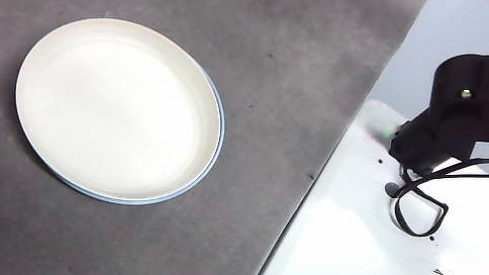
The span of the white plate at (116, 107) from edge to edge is 8.5 inches.
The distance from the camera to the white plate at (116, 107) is 19.0 inches.
